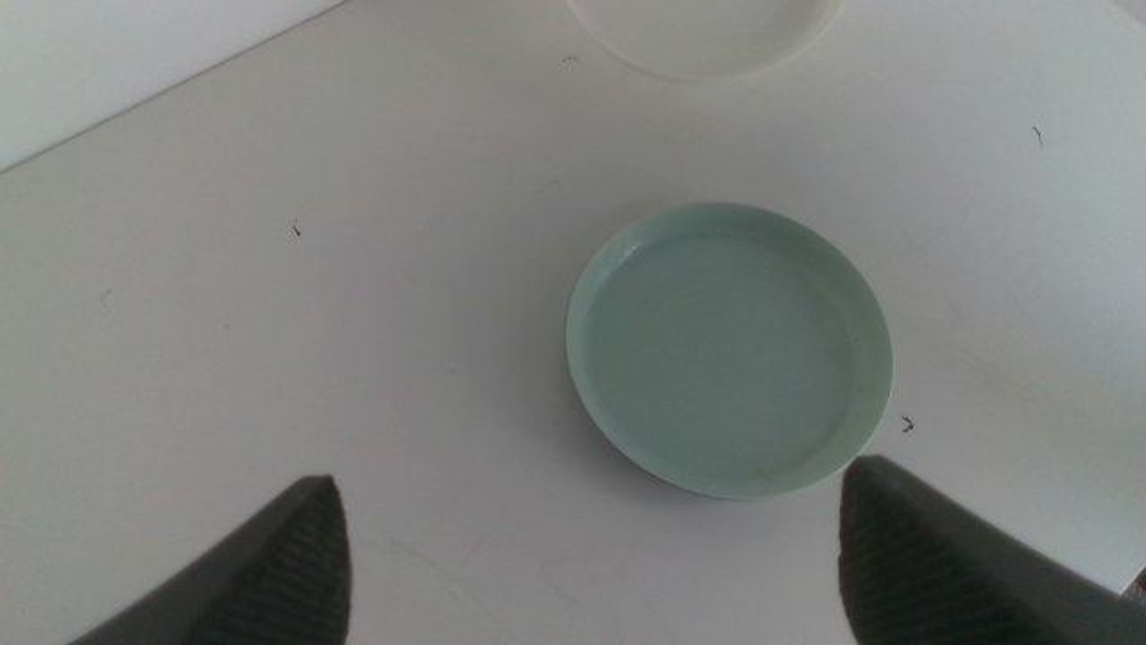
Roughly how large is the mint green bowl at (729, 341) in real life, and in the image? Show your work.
Physical size ≈ 18.0 cm
Opposite edges: (577, 388), (881, 312)
Size in the image = √((881 - 577)² + (388 - 312)²) = 313 px
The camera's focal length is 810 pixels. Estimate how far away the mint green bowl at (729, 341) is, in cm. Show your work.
Depth = focal length × physical size / size in the image = 810 × 18.0 / 313 = 46.6 cm
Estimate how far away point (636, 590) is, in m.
0.42
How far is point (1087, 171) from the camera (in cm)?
56.6
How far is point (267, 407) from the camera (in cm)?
46.0
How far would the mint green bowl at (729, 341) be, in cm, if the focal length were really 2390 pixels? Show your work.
Depth = focal length × physical size / size in the image = 2390 × 18.0 / 313 = 137.4 cm
